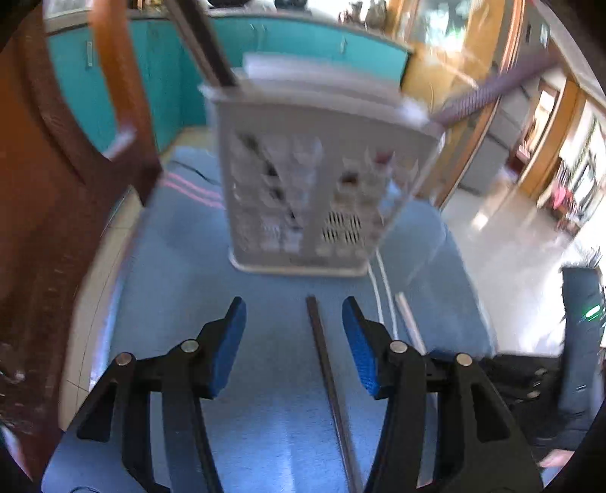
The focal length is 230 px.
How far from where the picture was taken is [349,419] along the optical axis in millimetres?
130

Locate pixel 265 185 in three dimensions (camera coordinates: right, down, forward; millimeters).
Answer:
(-16, -34, 131)

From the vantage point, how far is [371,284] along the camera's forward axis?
21.0 centimetres

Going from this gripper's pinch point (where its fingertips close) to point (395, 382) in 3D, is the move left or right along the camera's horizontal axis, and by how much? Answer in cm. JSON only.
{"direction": "right", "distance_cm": 3.2}

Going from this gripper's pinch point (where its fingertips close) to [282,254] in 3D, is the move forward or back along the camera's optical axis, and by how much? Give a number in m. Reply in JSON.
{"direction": "forward", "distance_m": 0.055}

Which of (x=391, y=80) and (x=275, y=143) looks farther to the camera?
(x=391, y=80)

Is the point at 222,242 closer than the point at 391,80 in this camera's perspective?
Yes

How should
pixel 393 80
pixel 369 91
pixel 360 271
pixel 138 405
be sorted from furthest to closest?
pixel 393 80, pixel 360 271, pixel 369 91, pixel 138 405

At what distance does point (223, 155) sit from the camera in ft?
0.373

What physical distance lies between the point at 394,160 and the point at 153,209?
0.680 ft

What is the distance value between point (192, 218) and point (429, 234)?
0.882 feet

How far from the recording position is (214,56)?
7.2 cm

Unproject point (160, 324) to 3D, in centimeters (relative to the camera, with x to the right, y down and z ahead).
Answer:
(-10.3, 6.2, 15.1)

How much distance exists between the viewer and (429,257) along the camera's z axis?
0.762 feet

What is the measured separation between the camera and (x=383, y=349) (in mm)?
74

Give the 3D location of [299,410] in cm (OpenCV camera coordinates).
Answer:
(0.4, 11.6, 13.3)

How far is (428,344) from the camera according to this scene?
0.173 meters

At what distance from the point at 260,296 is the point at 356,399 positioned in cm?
11.5

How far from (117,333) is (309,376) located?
0.491 ft

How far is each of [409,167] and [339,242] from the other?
78mm

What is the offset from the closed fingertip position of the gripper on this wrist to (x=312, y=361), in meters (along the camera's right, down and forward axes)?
(0.014, 0.053, 0.028)

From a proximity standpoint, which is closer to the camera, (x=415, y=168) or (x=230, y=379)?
(x=415, y=168)

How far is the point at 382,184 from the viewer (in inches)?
5.14

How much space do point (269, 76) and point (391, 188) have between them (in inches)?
4.51

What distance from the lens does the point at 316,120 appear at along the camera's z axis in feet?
0.321

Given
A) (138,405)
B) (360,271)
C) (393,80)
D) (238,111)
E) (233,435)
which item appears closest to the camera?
(138,405)

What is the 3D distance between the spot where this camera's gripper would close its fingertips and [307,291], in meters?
0.069
